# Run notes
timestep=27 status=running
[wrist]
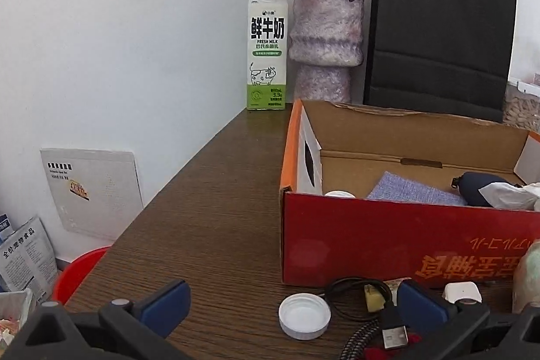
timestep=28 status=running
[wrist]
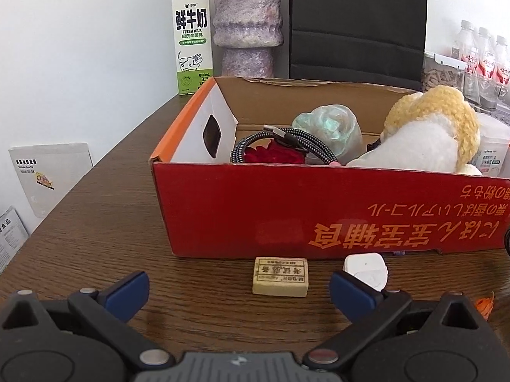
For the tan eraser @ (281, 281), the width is thirty-one millimetres.
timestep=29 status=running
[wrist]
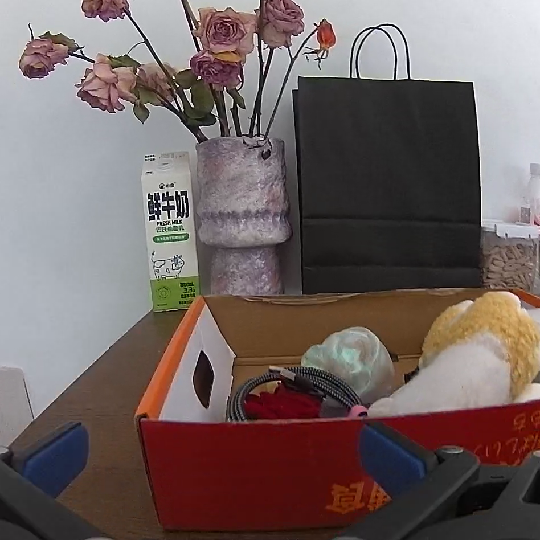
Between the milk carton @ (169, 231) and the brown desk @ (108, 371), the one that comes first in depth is the brown desk.
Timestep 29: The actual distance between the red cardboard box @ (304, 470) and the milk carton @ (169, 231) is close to four hundred sixty-nine millimetres.
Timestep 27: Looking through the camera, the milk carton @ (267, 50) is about five hundred thirty-one millimetres away.
